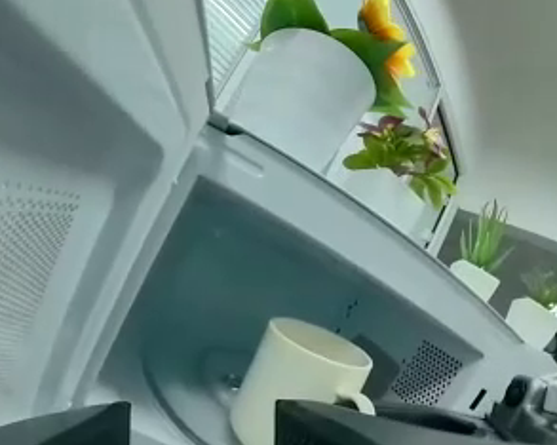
Estimate, in the real 3D scene, the distance from the cup at column 299, row 385 to point column 122, row 115. Tell me briefly.
approx 0.151 metres

What's the spatial distance between point column 19, row 322 and point column 238, row 442? Tell me briefly.
Best guess: 0.200 metres.

Which is nearer in depth, point column 440, row 107 or the cup at column 299, row 385? Tell me briefly.
Closer: the cup at column 299, row 385

Which is further off, point column 196, row 42 or point column 261, row 185? Tell me briefly.
Looks like point column 261, row 185.

Of point column 238, row 442 and point column 421, row 67, which lies nearer to the camera? Tell me briefly.
Point column 238, row 442, I think.

Estimate the real-world distance between point column 440, row 107 and point column 261, row 185. Tell me briefly.
Around 2.088 metres.

I need to know: is point column 122, row 115 over 0.037 metres from the camera?
yep

